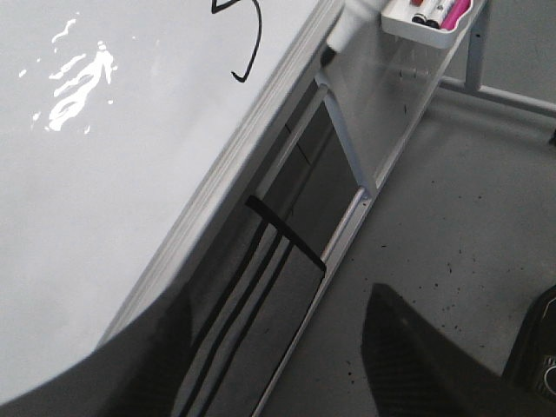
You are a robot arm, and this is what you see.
Prompt: What is the two-direction offset between the gripper axis and the white marker at (421, 15)? I need it in inches. Answer in a sentence.
Response: Before approaching the white marker at (421, 15), the arm must first move 6.2 inches right and 3.4 inches up.

Prompt: What is the two-direction offset between the gripper axis and the whiteboard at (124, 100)? I need it in inches. Answer in a sentence.
Response: Before approaching the whiteboard, the arm must first move 3.5 inches left and 1.3 inches up.

Prompt: How far in front of the end effector tip, along its axis, is the white marker at (421, 15)? I need it in inches. Answer in a sentence.
Response: In the gripper's forward direction, the gap from the tips to the white marker at (421, 15) measures 15.6 inches.

